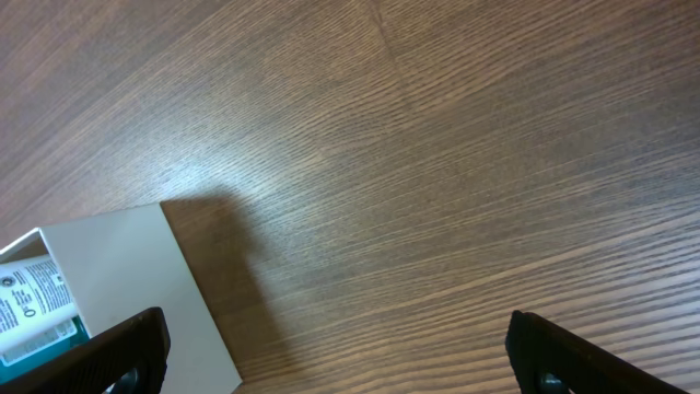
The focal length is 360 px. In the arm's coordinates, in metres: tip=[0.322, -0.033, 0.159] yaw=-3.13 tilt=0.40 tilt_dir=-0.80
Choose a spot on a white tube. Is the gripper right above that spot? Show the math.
White tube: pixel (37, 305)
Where the gripper would land: (414, 213)
Gap right in the image ≈ -0.244 m
Gap up in the image ≈ -0.062 m
Image right, in the arm's axes = (cos(yaw), sin(yaw)) = (cos(-3.13), sin(-3.13)) = (-1.000, -0.012)
Image up, in the arm's axes = (-sin(yaw), cos(yaw)) = (0.012, -1.000)
Move = gap right × image right + gap up × image up = -0.244 × (-1.000, -0.012) + (-0.062) × (0.012, -1.000) = (0.243, 0.065) m
Target = tip + move = (0.322, -0.033) + (0.243, 0.065) = (0.565, 0.032) m
Distance to move = √(0.243² + 0.065²) = 0.252 m
Lined up (within 0.02 m)? 0.252 ≥ 0.02, so no
